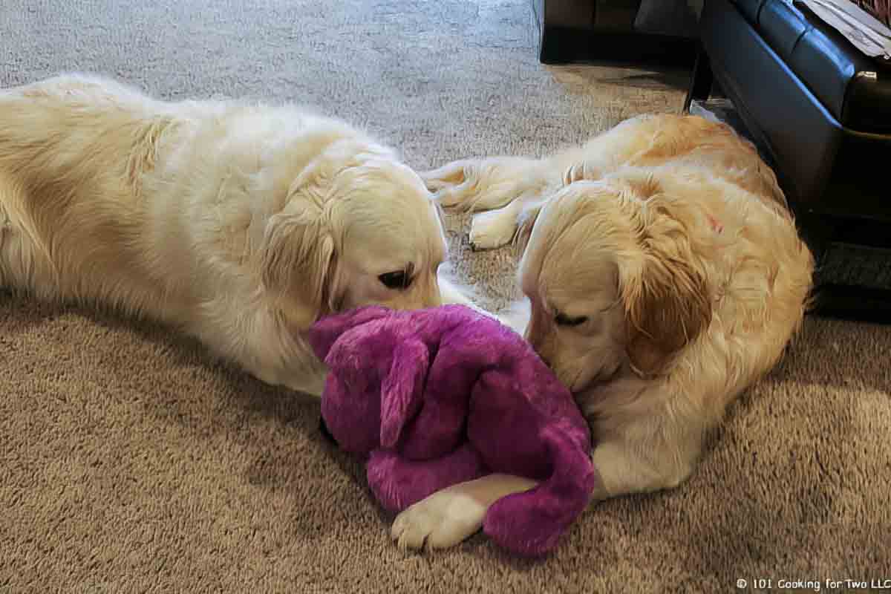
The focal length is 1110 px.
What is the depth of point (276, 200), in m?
1.16
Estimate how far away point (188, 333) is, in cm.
134.4
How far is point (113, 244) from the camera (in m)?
1.35
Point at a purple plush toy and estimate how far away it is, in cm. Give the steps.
Pixel: (455, 415)
Opposite edges: (313, 327), (586, 498)
Size in the image = √((586 − 313)² + (498 − 327)²) = 322 px
Physical size ≈ 31.0 cm
Distance from the camera = focal length × physical size ÷ size in the image = 1110 × 31.0 ÷ 322 = 106.9 cm
